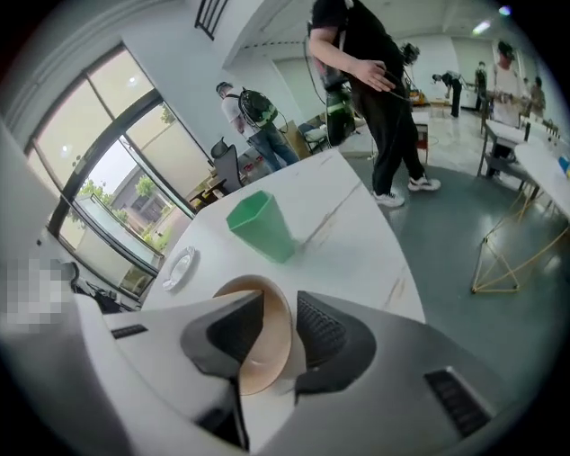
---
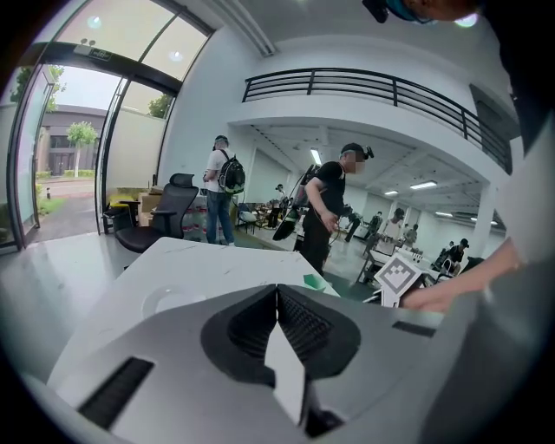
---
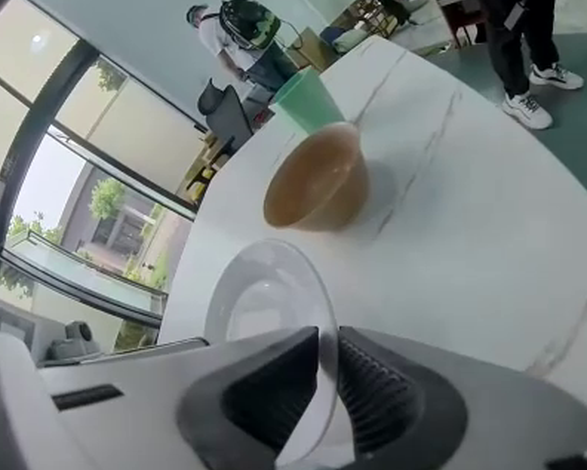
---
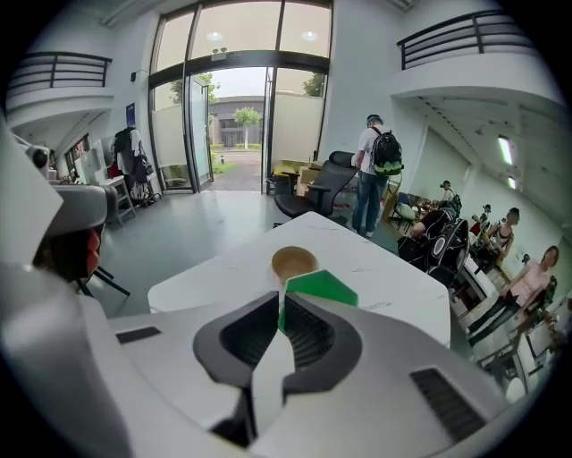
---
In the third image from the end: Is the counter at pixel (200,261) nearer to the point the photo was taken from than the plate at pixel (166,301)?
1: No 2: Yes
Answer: 1: No
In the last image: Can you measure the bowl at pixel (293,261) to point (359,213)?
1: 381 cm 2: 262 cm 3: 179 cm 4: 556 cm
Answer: 3: 179 cm
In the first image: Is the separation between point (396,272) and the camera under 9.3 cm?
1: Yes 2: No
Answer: 2: No
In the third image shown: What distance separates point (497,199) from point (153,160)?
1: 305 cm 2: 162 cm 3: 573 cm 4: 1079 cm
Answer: 1: 305 cm
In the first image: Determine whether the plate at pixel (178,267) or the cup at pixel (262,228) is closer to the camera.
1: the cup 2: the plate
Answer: 1: the cup
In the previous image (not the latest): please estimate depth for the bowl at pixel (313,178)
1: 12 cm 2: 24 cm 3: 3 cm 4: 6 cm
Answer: 2: 24 cm
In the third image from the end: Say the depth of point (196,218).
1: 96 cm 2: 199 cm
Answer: 2: 199 cm
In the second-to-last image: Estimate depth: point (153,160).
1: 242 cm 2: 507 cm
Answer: 1: 242 cm
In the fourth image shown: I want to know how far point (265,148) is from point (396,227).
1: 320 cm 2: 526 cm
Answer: 1: 320 cm
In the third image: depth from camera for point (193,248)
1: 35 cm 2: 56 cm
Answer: 2: 56 cm
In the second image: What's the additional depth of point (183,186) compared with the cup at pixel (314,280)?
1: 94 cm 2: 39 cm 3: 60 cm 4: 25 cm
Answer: 1: 94 cm
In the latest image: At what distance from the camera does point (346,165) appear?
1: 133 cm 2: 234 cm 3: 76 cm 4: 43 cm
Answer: 1: 133 cm
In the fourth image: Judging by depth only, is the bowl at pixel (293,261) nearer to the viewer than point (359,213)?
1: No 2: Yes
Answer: 2: Yes
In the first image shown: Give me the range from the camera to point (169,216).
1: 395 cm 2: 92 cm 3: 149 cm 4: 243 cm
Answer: 4: 243 cm
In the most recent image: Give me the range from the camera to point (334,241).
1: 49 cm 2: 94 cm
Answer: 1: 49 cm
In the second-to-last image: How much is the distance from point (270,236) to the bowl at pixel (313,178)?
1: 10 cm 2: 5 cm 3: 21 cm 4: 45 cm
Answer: 1: 10 cm
